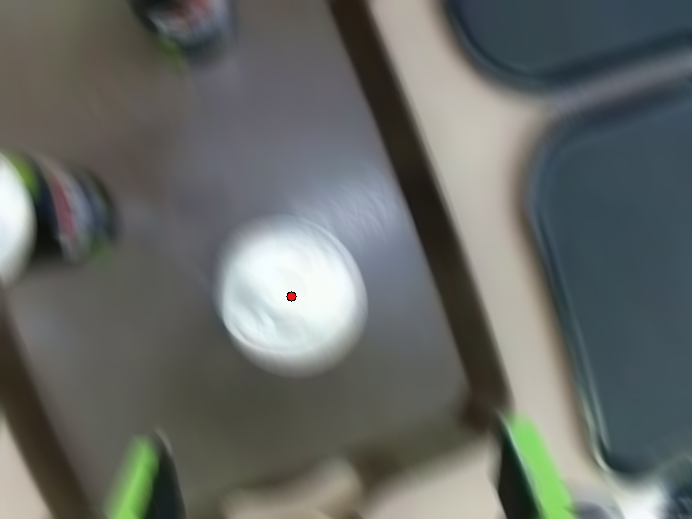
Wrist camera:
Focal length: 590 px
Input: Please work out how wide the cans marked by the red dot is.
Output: 53 millimeters
